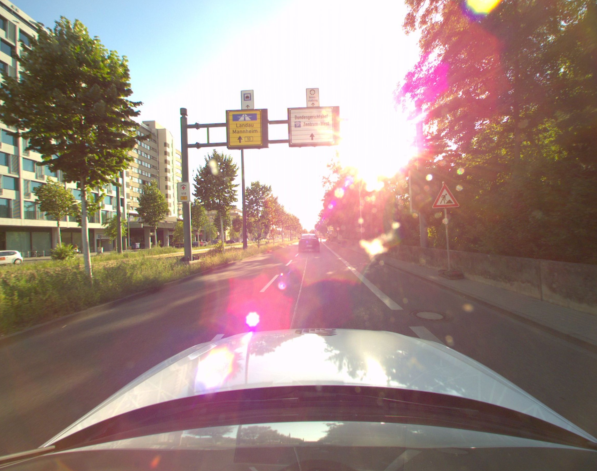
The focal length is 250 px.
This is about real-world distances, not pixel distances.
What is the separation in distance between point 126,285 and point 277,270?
18.4 ft

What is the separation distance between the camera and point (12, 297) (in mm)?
4656

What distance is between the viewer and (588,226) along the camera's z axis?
5.09 meters

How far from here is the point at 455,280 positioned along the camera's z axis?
702cm

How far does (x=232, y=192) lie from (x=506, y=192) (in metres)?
15.0

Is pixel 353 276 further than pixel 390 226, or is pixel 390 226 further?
pixel 390 226

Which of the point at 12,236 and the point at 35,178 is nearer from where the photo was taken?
the point at 35,178

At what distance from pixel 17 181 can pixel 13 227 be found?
20.0ft

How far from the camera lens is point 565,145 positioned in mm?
5375

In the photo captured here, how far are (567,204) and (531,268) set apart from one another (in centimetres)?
166

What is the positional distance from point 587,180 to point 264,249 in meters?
20.3

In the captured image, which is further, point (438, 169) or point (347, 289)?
point (438, 169)

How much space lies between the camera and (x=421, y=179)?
10989 millimetres

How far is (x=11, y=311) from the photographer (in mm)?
4650

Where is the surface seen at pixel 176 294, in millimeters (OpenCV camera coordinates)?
(-3267, 1577, 6943)

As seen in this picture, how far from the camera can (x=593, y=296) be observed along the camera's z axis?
3.79m

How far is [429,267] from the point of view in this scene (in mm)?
9562

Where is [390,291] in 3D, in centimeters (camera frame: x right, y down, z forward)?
(244, 147, 651)

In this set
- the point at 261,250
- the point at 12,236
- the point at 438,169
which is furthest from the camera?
the point at 12,236

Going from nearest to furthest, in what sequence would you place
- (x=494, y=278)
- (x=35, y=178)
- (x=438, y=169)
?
(x=494, y=278), (x=438, y=169), (x=35, y=178)

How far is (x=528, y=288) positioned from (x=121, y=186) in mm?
10359

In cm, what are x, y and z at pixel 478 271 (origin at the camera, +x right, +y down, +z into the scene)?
(497, 99, 664)

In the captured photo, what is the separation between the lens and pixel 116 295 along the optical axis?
614 centimetres
